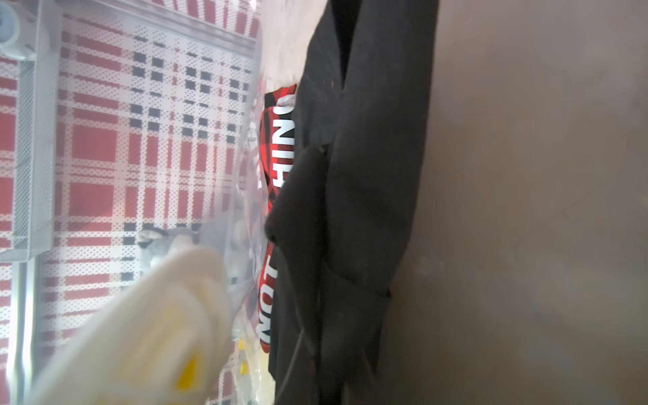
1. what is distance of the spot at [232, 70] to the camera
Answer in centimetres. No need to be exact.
I'd estimate 61 centimeters.
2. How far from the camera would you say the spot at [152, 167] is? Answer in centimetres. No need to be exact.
It's 54 centimeters away.
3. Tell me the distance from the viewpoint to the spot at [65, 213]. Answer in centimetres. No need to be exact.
I'd say 48 centimeters.
